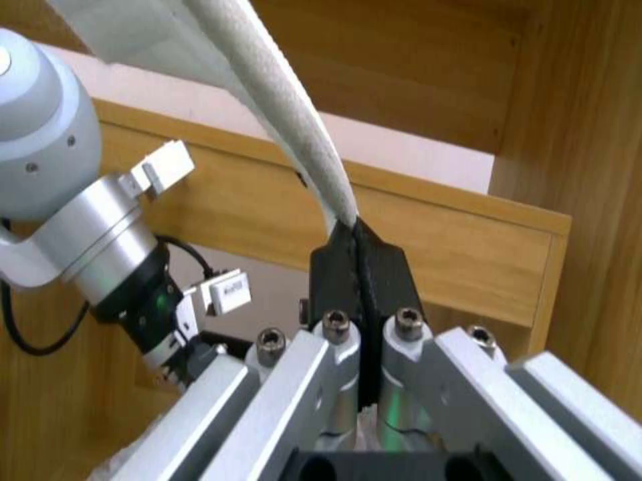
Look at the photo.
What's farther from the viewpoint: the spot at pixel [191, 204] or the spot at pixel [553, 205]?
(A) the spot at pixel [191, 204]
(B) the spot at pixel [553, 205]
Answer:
(B) the spot at pixel [553, 205]
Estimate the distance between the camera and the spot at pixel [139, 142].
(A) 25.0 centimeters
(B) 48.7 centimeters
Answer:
(A) 25.0 centimeters
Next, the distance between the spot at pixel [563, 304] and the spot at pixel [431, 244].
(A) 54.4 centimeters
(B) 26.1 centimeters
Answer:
(B) 26.1 centimeters
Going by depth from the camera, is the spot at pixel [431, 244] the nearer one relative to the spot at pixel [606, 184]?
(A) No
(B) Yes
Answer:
(B) Yes
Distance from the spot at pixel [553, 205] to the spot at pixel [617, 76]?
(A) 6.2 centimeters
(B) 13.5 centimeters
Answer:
(B) 13.5 centimeters
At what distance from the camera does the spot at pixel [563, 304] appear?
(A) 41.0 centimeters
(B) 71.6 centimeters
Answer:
(A) 41.0 centimeters
